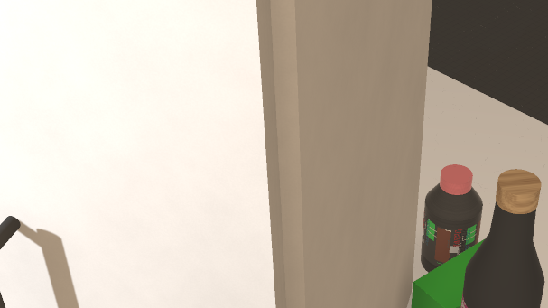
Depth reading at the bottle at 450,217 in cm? 80 centimeters
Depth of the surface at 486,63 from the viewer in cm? 260 centimeters
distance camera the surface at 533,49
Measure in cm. 266 centimeters
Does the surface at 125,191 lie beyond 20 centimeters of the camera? yes
